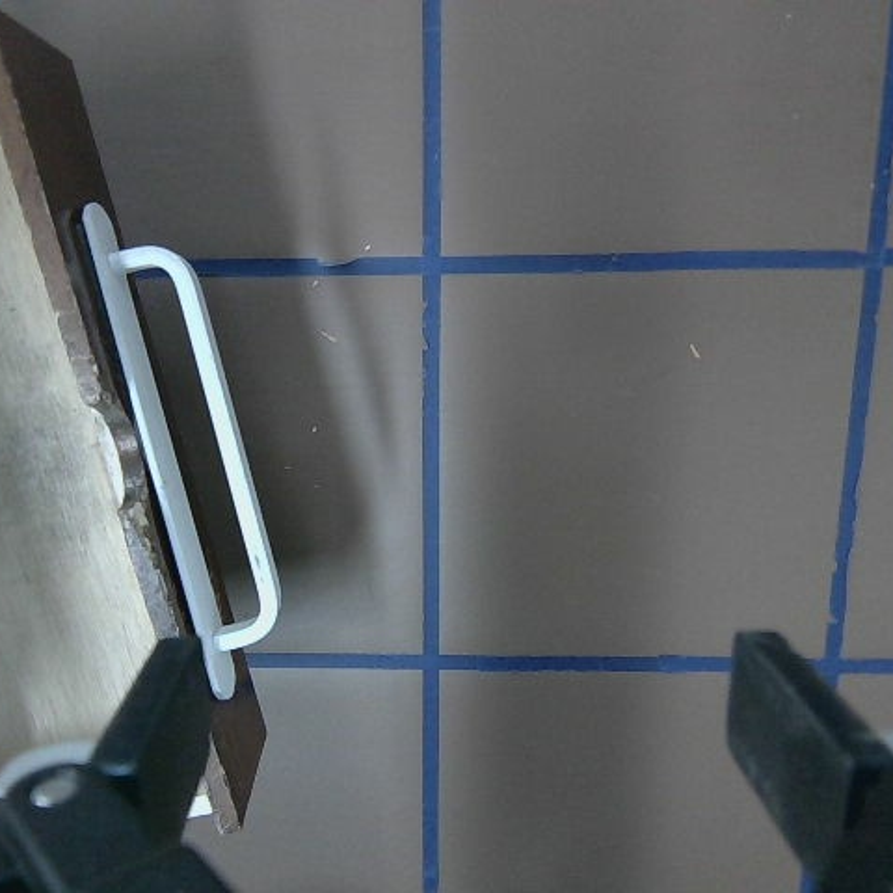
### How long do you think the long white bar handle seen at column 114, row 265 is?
16.3 centimetres

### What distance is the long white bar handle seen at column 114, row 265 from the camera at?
33.5 centimetres

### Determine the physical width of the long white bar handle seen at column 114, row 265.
3.7 centimetres

